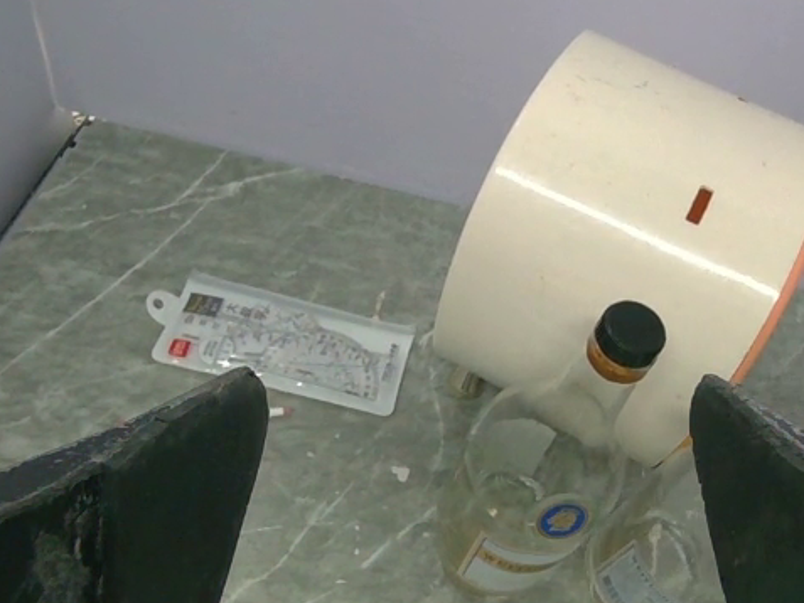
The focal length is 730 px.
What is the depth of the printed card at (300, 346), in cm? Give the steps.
Physical size: about 19.3 cm
Endpoints: (147, 309), (404, 372)
Apparent size = sqrt((404 - 147)^2 + (372 - 309)^2) = 265 px
Depth = focal length * physical size / apparent size = 730 * 19.3 / 265 = 53.2 cm
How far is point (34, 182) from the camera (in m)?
0.627
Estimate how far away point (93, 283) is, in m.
0.536
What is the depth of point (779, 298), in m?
0.369
